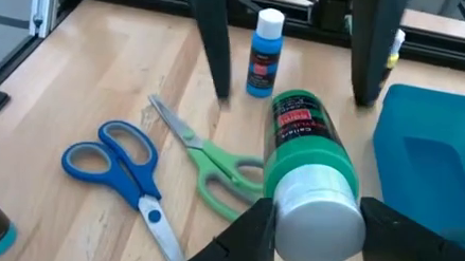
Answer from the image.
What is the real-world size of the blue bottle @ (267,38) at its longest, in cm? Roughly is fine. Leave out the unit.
10

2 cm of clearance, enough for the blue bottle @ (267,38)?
no

